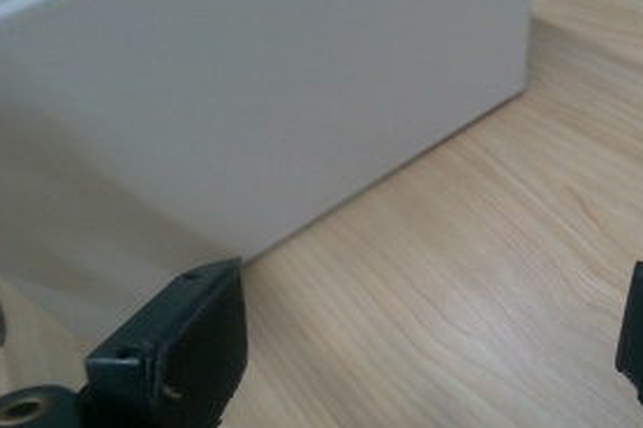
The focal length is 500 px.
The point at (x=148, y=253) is 4 centimetres above the work surface.
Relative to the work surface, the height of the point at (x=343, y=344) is 0 centimetres.
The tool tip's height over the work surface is 10 centimetres.
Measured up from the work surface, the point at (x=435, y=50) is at 6 centimetres.
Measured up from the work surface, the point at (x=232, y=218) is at 3 centimetres.
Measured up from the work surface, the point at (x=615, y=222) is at 0 centimetres.
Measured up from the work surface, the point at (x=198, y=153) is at 7 centimetres.
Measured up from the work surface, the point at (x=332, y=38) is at 9 centimetres.
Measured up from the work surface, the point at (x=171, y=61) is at 11 centimetres.
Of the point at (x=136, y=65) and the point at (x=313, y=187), the point at (x=313, y=187) is lower.
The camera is 20 centimetres above the work surface.
